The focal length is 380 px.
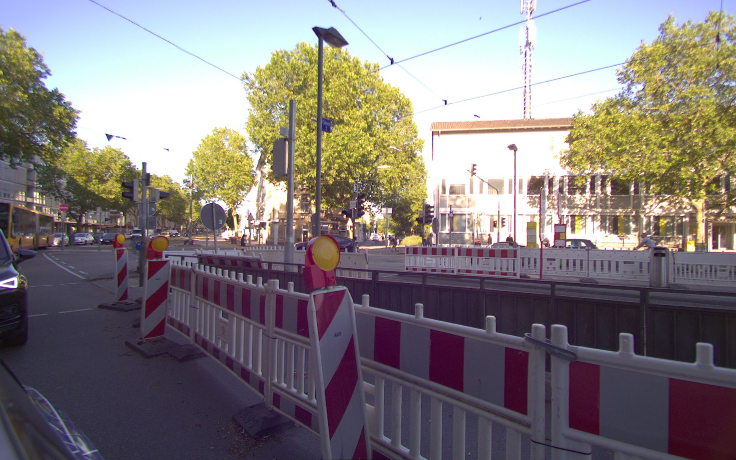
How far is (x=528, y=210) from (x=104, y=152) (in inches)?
2857

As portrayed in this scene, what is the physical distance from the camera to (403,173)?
157ft

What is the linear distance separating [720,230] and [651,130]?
2034 centimetres

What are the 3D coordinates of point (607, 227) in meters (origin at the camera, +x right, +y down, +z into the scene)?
(23.35, -0.15, 36.41)

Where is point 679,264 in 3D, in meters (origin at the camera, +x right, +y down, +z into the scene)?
(9.19, 1.00, 11.08)

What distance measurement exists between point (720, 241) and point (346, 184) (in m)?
36.9

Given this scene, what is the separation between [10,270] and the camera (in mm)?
4954

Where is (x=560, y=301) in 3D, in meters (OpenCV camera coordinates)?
(4.72, 1.70, 9.12)

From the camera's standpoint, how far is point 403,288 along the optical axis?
1125 cm

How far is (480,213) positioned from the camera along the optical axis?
1516 inches

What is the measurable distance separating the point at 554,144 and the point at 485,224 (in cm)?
997

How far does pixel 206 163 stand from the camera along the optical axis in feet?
202

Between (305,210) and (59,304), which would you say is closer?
(59,304)

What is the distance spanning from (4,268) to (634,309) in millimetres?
10981

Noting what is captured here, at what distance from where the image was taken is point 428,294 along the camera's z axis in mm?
10065

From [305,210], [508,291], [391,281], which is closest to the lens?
[508,291]

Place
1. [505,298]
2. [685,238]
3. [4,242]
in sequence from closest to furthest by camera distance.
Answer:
[4,242], [505,298], [685,238]

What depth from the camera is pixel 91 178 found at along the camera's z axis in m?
65.9

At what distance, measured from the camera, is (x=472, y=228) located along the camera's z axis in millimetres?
38870

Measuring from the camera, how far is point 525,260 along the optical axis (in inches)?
527

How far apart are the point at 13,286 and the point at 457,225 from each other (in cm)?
3743

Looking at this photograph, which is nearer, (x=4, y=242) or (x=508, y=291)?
(x=4, y=242)

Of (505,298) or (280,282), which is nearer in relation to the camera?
(280,282)
